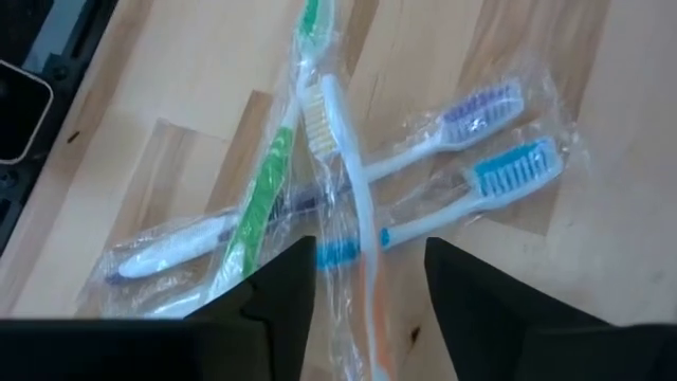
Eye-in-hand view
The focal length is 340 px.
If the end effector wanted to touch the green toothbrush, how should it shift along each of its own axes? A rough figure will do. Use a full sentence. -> In the end effector's own frame, reaching the green toothbrush takes a move of 2 cm to the left, 7 cm up and 8 cm forward.
